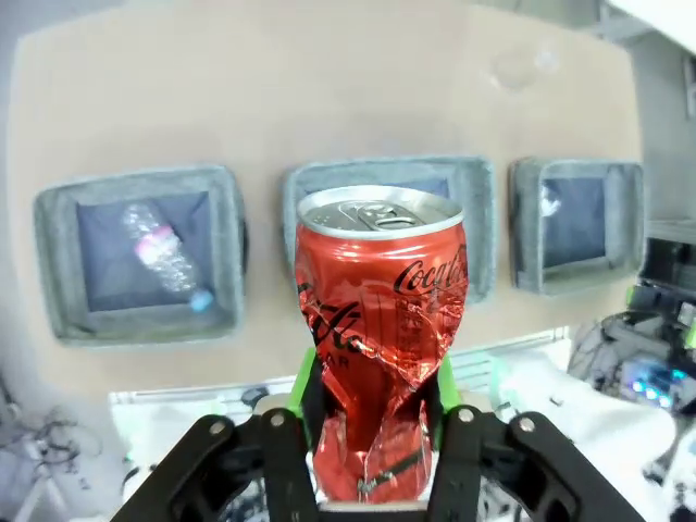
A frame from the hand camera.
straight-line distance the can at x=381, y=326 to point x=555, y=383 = 795mm
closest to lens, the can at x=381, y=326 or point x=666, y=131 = the can at x=381, y=326
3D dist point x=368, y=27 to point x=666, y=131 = 2456mm
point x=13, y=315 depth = 1227mm
